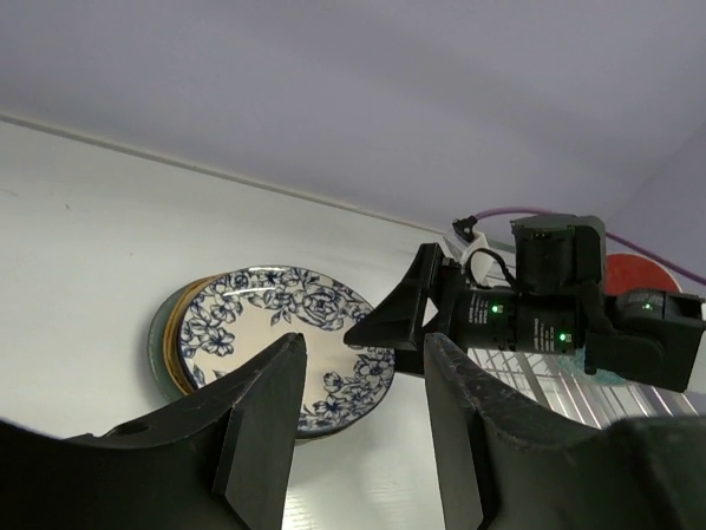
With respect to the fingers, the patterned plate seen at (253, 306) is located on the left.
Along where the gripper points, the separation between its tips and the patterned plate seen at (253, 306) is 22.2 centimetres.
